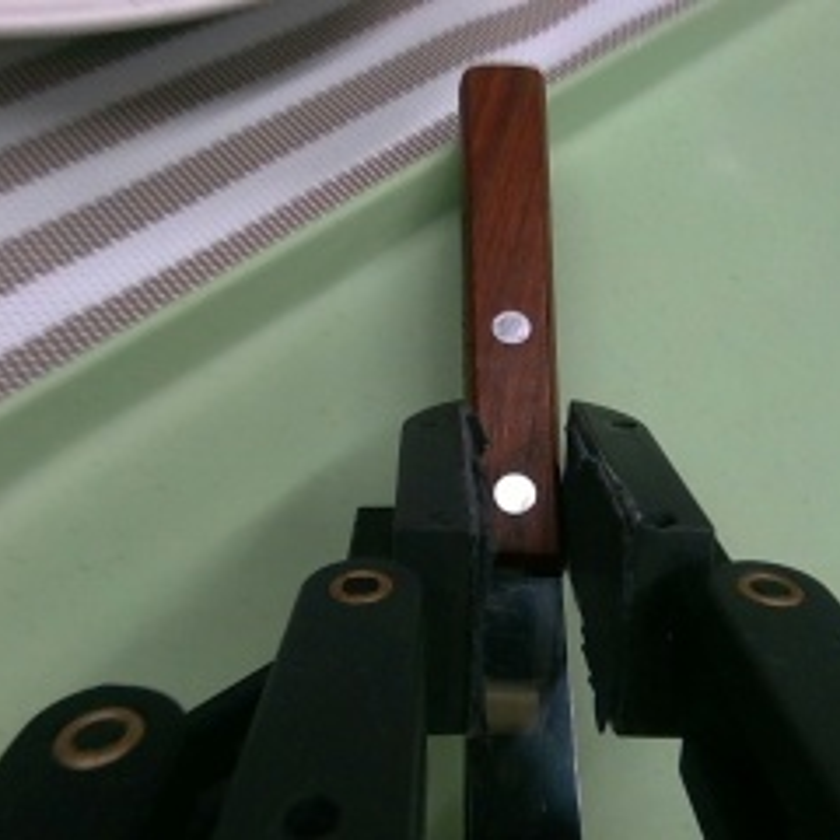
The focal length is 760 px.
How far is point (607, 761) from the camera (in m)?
0.112
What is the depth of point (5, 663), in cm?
10.8
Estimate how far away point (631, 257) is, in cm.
15.8
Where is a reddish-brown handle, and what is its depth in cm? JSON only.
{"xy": [505, 141], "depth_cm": 12.5}
